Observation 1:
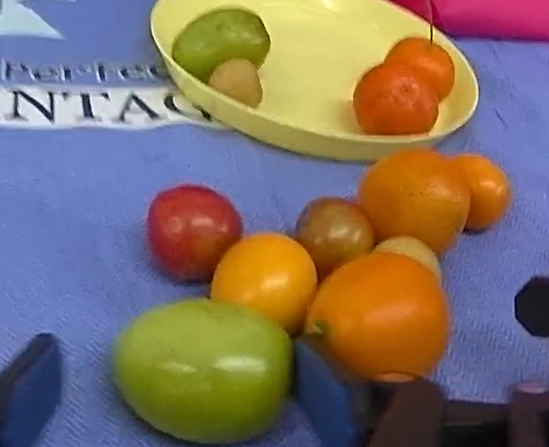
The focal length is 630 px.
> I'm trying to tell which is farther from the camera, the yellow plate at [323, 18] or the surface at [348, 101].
yellow plate at [323, 18]
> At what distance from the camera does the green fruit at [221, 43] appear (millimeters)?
294
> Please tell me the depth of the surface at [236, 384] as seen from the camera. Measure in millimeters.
139
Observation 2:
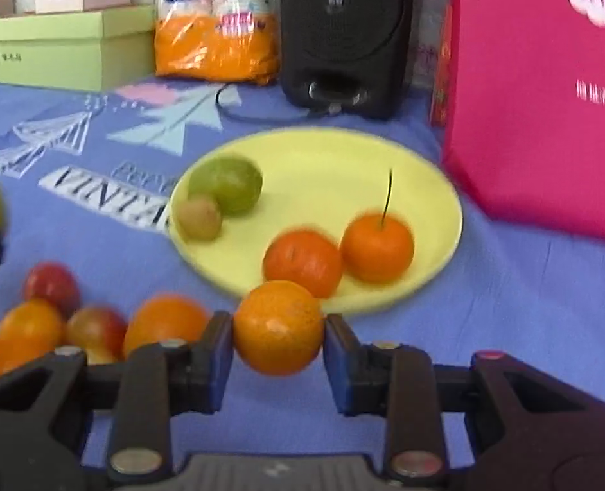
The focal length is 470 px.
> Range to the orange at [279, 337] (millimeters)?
126
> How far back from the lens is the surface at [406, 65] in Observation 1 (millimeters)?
303
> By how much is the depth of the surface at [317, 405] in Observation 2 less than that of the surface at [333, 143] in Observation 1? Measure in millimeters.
78
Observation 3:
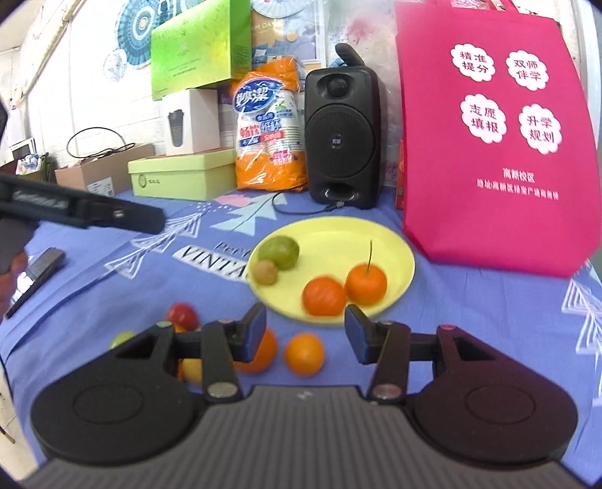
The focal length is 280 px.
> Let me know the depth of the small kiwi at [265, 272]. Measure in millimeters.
293
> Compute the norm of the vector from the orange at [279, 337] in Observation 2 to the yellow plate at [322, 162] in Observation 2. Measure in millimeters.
256
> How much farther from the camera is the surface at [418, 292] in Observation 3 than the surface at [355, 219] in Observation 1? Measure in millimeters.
54
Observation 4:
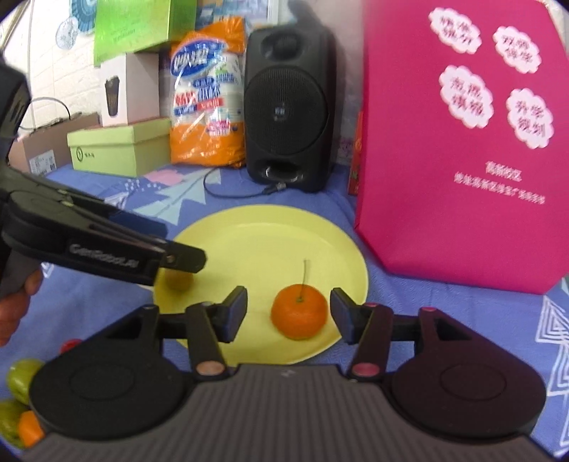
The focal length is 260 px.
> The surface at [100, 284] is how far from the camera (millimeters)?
217
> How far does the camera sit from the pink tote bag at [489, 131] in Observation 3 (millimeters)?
280
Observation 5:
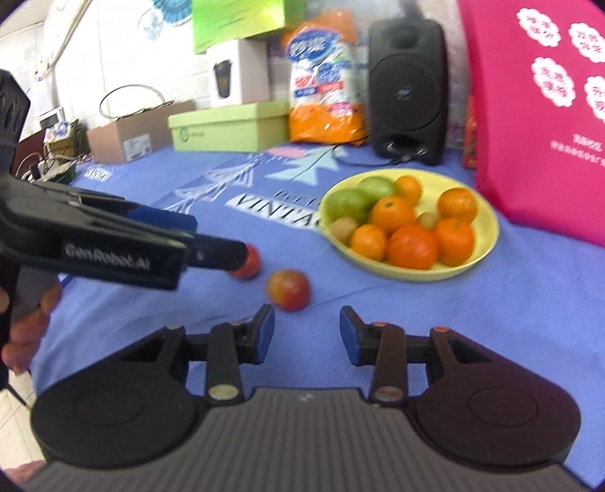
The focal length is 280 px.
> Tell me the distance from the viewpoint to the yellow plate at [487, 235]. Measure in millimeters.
227
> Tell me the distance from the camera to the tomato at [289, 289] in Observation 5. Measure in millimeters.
187
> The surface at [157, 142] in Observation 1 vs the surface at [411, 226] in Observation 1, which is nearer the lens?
surface at [411, 226] in Observation 1
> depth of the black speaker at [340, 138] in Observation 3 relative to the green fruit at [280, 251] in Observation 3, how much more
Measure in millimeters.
109
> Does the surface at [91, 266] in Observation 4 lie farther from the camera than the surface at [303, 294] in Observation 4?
no
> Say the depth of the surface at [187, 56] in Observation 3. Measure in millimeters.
487
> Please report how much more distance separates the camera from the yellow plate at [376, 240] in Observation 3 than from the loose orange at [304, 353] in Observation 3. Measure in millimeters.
157
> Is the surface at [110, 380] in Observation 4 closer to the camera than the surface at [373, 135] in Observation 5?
yes
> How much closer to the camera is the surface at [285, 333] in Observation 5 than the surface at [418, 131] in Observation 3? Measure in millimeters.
118
